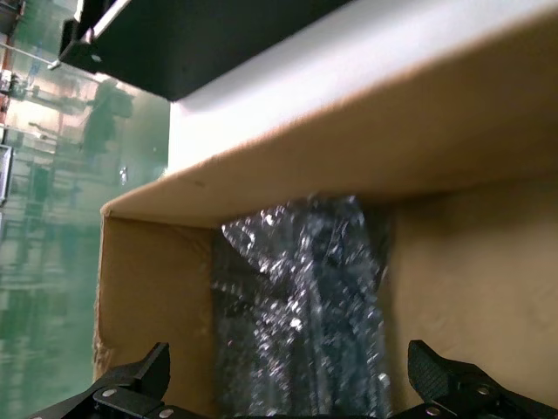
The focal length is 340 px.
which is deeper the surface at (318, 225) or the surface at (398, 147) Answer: The surface at (318, 225).
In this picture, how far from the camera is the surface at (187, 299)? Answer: ~309 mm.
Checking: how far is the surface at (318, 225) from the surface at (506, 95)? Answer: ~144 mm.
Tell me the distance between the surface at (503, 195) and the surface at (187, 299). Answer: ~263 mm.
